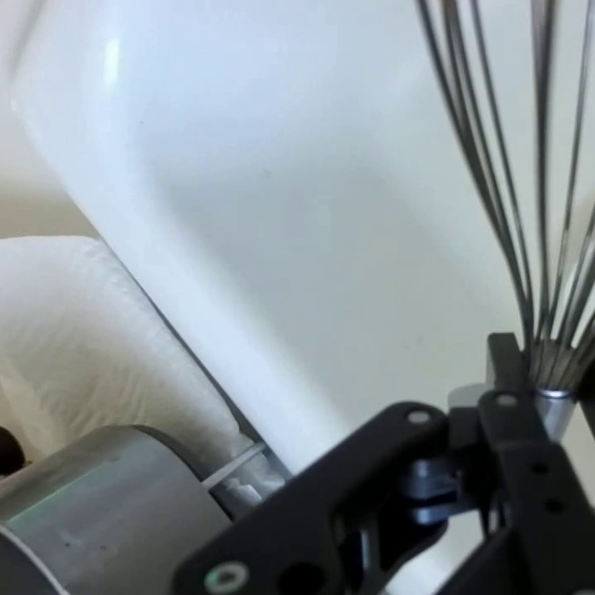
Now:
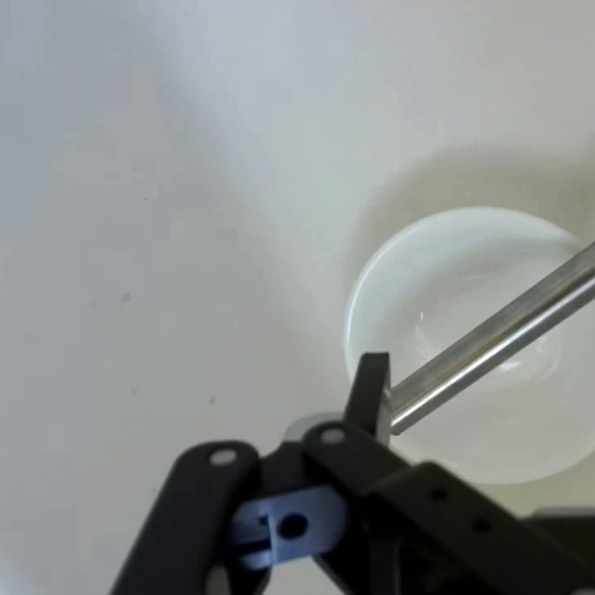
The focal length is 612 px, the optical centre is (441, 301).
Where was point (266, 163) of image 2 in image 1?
[474, 240]
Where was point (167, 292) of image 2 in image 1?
[441, 336]
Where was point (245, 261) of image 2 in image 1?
[480, 309]
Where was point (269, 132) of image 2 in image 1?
[470, 219]
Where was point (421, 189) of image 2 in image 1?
[586, 221]
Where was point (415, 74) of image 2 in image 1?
[558, 144]
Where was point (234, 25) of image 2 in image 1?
[430, 159]
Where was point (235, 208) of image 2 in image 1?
[463, 276]
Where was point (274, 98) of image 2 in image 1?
[467, 196]
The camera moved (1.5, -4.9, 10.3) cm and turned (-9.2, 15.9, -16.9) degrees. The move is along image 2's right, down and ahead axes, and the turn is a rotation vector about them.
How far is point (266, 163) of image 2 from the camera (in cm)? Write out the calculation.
Match in image 1: (474, 240)
Lens distortion: small
With the camera's turn undone = (474, 240) rotated by (9.2, -15.9, 16.9) degrees = (335, 124)
Shift in x = 335 - 266 = 69 px
Pixels from centre = 335 - 441 = -106 px
Depth = (focal length * move right - pixels from centre * move ahead) / shift = (612 * 1.5 - (-106) * 10.3) / 69 = (918 - (-1091.8)) / 69 = 2009.8 / 69 = 29.1 cm
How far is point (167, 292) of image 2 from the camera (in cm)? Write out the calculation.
Match in image 1: (441, 336)
Lens distortion: small
With the camera's turn undone = (441, 336) rotated by (9.2, -15.9, 16.9) degrees = (273, 210)
Shift in x = 273 - 167 = 106 px
Pixels from centre = 273 - 441 = -168 px
Depth = (focal length * move right - pixels from centre * move ahead) / shift = (612 * 1.5 - (-168) * 10.3) / 106 = (918 - (-1730.4)) / 106 = 2648.4 / 106 = 25.0 cm
